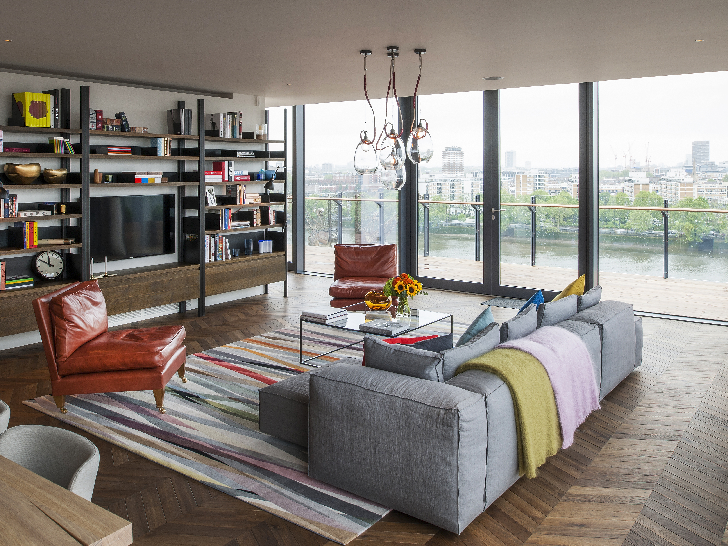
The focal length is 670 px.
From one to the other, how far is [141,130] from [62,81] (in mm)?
827

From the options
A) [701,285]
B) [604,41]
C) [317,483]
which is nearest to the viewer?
[317,483]

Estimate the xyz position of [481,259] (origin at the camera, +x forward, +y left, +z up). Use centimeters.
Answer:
(821, -142, 17)

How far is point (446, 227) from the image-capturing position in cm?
848

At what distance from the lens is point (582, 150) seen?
7229mm

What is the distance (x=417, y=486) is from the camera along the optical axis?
284 centimetres

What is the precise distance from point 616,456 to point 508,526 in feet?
3.30

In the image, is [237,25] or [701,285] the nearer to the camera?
[237,25]

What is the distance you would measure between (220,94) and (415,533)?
19.3ft

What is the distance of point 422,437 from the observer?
9.18 ft

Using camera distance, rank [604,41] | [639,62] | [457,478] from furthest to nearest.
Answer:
[639,62] > [604,41] > [457,478]

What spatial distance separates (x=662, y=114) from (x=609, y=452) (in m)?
4.37

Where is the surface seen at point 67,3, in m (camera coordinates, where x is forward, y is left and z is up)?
(3.45, 1.53, 1.39)

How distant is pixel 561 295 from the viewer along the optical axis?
4874 mm

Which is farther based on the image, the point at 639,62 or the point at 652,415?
the point at 639,62

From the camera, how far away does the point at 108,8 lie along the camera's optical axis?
3569mm

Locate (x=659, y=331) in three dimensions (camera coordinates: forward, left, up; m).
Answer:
(6.28, -2.72, -0.54)

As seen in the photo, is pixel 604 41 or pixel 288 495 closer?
pixel 288 495

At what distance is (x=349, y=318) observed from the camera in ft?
17.5

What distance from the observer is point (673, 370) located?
202 inches

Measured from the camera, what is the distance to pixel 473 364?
320cm

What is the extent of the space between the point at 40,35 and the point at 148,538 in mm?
3217

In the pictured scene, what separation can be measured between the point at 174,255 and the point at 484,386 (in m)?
4.92
